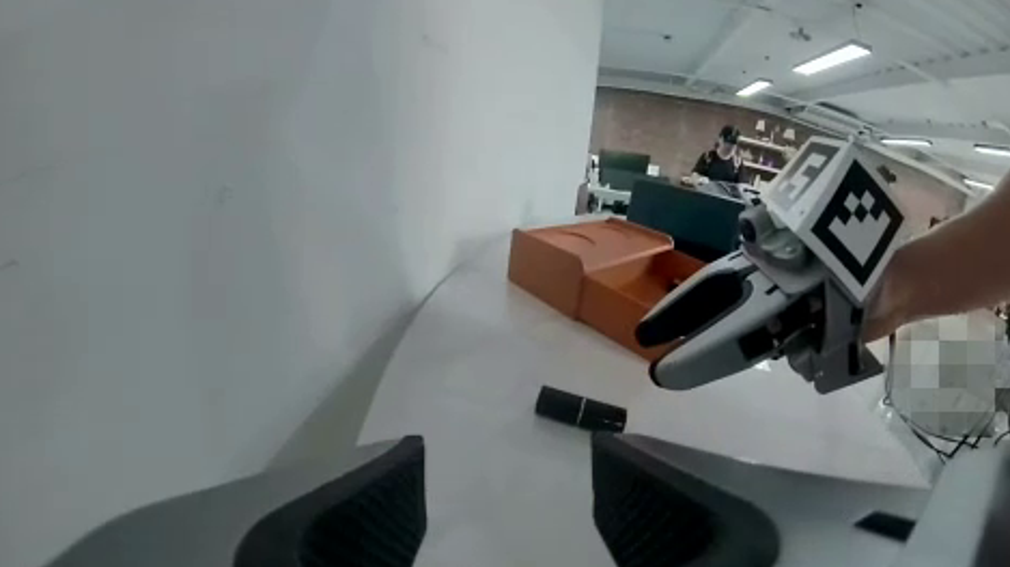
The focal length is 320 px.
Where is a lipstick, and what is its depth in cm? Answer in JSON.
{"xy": [578, 412], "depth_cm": 24.0}
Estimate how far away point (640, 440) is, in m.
0.083
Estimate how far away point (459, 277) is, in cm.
48.3
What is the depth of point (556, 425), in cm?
24.6
